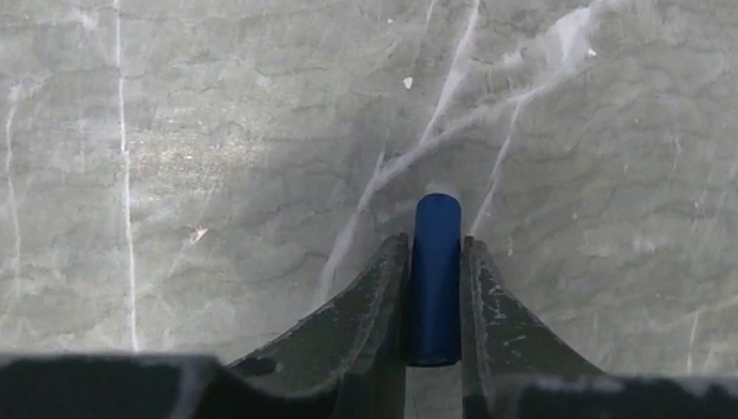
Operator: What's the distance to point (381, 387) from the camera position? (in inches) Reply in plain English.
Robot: From the lens, point (381, 387) is about 3.6in away.
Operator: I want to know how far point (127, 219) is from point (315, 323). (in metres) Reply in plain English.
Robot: The 3D distance between point (127, 219) and point (315, 323) comes to 0.075m.
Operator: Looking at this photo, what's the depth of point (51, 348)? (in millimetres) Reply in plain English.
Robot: The distance from the camera to point (51, 348) is 153mm.
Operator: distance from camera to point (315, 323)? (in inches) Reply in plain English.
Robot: The estimated depth of point (315, 323) from the camera is 3.8in.
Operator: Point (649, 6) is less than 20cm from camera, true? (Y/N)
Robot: Y
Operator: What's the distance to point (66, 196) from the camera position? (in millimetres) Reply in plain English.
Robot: The z-distance from the camera to point (66, 196) is 152mm.
